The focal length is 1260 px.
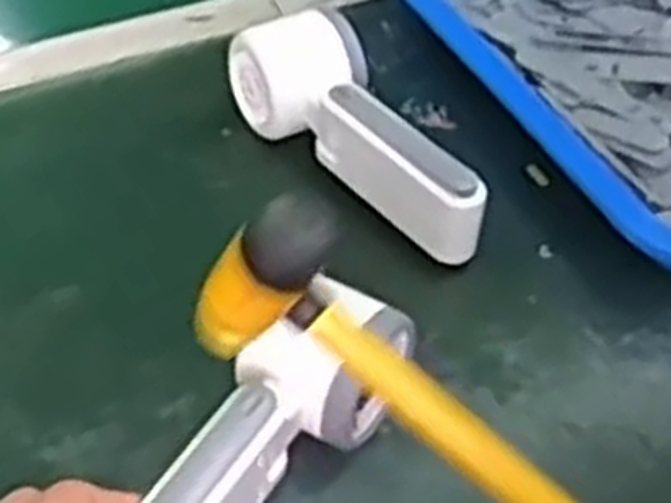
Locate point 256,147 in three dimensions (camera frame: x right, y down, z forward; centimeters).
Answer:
(-4.1, -5.4, 64.6)

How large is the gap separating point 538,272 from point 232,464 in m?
0.205

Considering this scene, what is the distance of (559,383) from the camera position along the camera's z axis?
537 millimetres

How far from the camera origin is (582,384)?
53.9cm

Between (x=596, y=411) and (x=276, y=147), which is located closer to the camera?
(x=596, y=411)

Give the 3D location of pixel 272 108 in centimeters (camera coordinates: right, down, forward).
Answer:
(-3.2, -7.2, 63.3)

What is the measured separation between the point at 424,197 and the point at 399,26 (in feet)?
0.636

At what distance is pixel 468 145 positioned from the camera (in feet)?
2.181

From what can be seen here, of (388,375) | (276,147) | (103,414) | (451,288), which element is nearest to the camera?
(388,375)

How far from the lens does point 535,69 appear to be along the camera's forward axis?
0.671 meters

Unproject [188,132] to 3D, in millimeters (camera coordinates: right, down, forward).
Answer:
(-77, -62, 652)

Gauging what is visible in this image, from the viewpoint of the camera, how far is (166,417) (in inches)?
20.24

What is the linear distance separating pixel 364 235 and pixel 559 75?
0.150m

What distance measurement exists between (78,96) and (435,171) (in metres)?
0.203

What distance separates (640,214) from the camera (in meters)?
0.568

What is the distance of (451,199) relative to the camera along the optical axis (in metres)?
0.566

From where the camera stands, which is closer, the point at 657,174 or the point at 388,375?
the point at 388,375

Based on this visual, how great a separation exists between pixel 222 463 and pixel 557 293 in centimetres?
20.3

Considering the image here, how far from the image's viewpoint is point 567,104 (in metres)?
0.642

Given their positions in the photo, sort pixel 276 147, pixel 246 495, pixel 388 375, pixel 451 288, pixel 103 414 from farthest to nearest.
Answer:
pixel 276 147
pixel 451 288
pixel 103 414
pixel 246 495
pixel 388 375

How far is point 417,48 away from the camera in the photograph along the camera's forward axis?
72.1 cm

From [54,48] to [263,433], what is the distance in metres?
0.326

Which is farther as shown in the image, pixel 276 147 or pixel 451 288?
pixel 276 147
